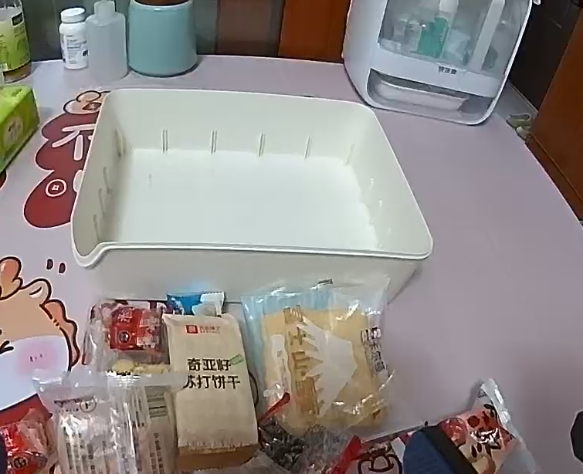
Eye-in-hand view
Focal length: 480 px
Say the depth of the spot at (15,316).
0.378 m

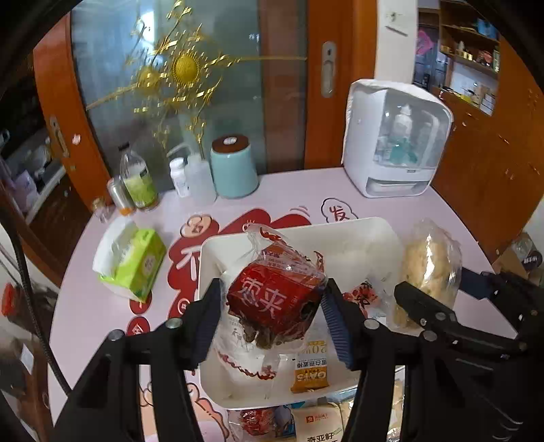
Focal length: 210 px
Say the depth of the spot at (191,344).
0.065 m

